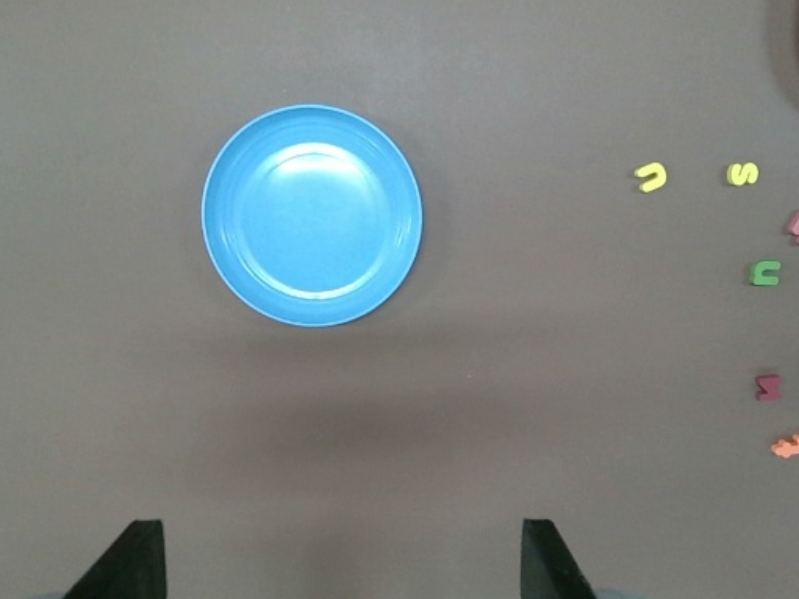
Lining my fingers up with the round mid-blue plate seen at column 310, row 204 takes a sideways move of 58 mm left.
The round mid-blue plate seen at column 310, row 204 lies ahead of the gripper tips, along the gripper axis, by 408 mm.
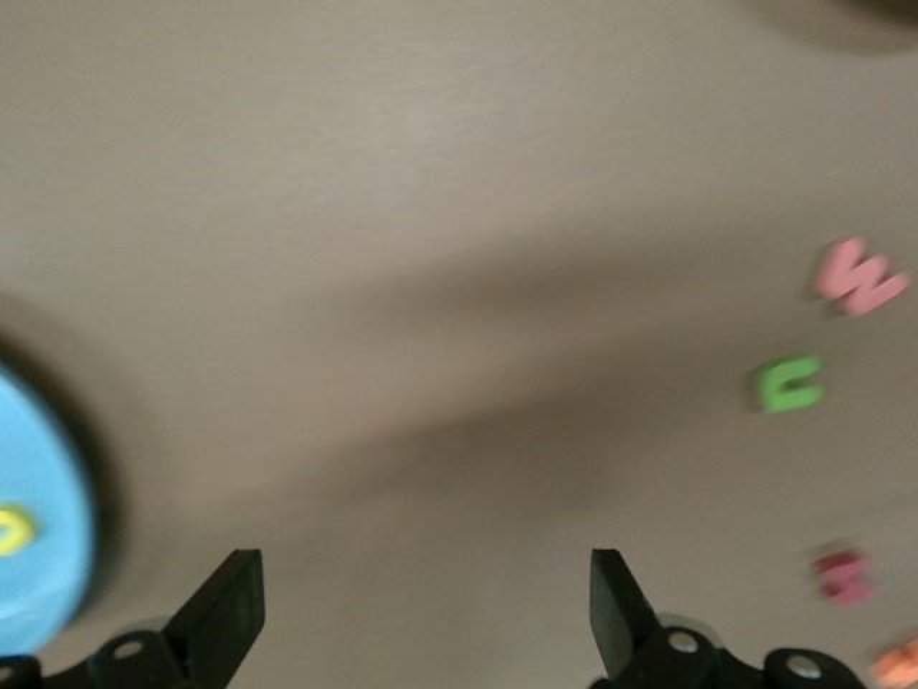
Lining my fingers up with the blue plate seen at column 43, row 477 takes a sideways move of 199 mm left.
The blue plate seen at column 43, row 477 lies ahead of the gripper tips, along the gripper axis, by 109 mm.
